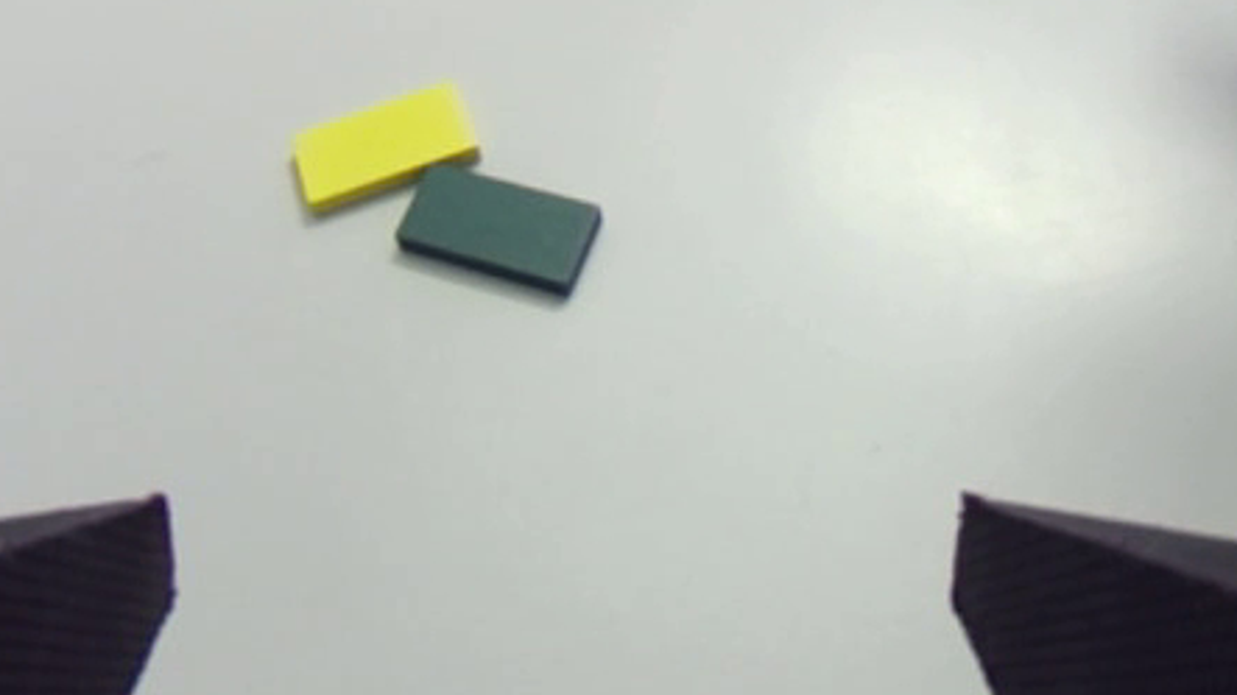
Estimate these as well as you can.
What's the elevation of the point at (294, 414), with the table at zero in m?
It's 0.000 metres up.
